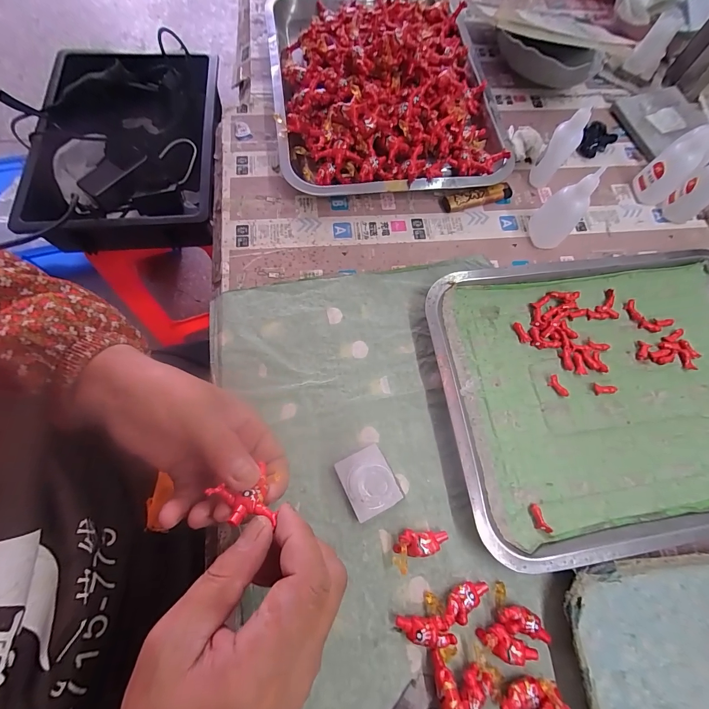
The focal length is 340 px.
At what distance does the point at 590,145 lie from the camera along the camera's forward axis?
41.0 centimetres

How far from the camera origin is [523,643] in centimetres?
25.4

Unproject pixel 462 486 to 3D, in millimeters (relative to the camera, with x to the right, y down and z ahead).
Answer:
(93, 113, 293)

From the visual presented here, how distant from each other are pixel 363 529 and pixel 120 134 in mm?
932

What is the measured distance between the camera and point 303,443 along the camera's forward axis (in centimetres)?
29.6

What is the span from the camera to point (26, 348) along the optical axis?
0.24 m

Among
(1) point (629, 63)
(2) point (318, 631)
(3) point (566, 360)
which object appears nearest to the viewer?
(2) point (318, 631)

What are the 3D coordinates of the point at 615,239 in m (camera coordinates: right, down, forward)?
(0.296, -0.131, 0.387)

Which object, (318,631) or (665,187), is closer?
(318,631)

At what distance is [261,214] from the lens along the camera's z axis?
37.1cm

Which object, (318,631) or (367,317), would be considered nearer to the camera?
(318,631)

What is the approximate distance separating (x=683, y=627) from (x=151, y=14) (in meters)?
2.54

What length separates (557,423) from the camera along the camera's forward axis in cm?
31.5

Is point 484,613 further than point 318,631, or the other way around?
point 484,613

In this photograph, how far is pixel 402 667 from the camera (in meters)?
0.25

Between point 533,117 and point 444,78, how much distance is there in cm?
13.7

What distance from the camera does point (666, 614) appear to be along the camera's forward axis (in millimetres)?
268

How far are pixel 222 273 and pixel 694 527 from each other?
47.1 cm

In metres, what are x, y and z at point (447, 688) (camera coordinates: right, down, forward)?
(0.064, 0.229, 0.234)

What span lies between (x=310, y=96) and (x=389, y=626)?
0.51 meters

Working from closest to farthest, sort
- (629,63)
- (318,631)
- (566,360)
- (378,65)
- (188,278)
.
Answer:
(318,631)
(566,360)
(378,65)
(629,63)
(188,278)

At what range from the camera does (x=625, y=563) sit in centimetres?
26.3

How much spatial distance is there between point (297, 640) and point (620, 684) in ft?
0.88
